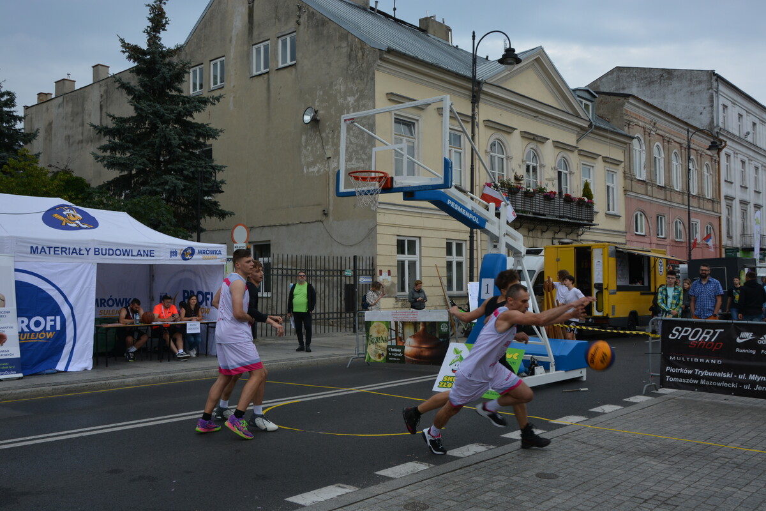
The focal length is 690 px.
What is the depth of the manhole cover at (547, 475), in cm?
551.6
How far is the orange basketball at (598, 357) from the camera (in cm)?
694.5
